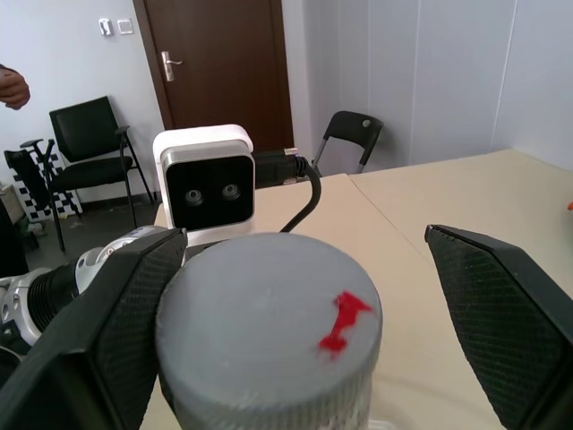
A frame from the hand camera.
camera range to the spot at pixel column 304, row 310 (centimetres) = 7.2
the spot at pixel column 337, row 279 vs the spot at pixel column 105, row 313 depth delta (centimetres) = 2.0
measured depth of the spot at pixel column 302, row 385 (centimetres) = 6.1
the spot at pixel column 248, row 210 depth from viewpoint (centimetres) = 18.2
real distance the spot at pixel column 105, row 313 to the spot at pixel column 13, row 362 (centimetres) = 27.9
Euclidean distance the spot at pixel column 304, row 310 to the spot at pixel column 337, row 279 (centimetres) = 1.2
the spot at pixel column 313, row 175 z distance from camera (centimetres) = 20.8
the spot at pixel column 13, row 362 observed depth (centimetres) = 26.1
